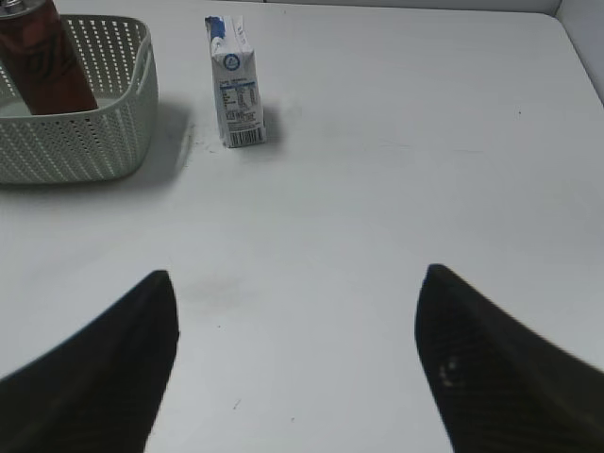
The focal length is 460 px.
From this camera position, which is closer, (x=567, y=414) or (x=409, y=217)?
(x=567, y=414)

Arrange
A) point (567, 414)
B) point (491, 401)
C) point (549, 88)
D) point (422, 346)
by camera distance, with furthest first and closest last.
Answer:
point (549, 88) → point (422, 346) → point (491, 401) → point (567, 414)

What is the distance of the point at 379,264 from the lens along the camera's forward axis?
14.72 inches

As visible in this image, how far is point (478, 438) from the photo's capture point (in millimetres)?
91

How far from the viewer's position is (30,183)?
0.432m

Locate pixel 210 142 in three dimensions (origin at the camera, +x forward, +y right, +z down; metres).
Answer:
(0.472, -0.095, -0.069)

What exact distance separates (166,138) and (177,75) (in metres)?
0.112

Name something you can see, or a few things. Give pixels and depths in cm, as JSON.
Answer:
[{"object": "basket", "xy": [86, 142], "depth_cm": 38.4}, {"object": "can", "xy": [42, 66], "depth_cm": 37.7}]

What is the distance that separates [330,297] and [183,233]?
0.138 meters

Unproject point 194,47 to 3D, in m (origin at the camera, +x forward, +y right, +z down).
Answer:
(0.593, -0.139, -0.206)

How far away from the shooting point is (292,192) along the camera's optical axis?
1.397 ft

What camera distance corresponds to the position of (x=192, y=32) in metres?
0.618

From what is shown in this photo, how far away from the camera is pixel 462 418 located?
9.8 centimetres

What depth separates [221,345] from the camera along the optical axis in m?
0.330

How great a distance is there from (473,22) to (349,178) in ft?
1.155

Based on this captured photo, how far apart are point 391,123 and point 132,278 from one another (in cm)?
29.9

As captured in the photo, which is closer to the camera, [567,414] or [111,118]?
[567,414]

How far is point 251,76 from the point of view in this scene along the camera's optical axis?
0.408 m
